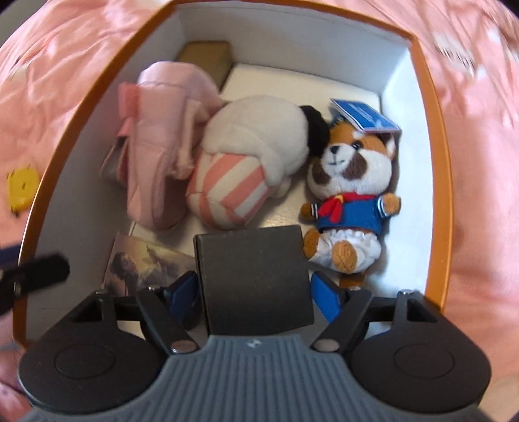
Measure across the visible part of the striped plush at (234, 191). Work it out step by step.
Physical span ~ 5.3 cm
Edge pixels: (188, 183), (265, 198)
Apparent span = sqrt((265 - 188)**2 + (198 - 183)**2) = 78 px
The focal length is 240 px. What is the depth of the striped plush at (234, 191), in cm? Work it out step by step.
Distance = focal length * physical span / apparent span = 240 * 5.3 / 78 = 16.3 cm
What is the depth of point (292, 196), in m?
0.209
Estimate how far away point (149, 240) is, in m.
0.200
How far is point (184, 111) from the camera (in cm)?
13.7
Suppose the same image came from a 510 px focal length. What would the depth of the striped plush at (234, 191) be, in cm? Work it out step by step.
Distance = focal length * physical span / apparent span = 510 * 5.3 / 78 = 34.7 cm
